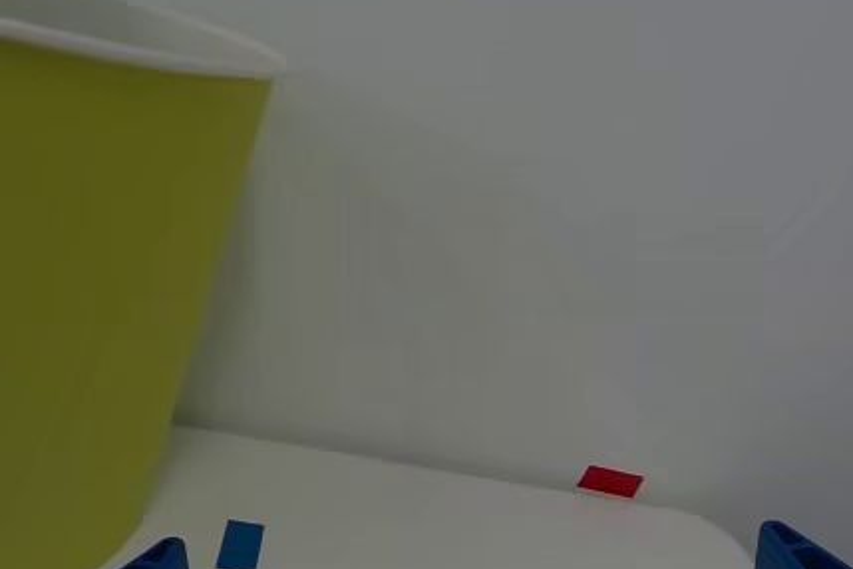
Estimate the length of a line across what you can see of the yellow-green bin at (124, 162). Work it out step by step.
Real size ≈ 24.5 cm
Edge pixels: (141, 8), (141, 518)
Size in pixels = 518 − 8 = 510 px
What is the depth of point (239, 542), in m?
0.390
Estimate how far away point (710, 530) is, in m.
0.551
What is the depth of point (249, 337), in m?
0.461
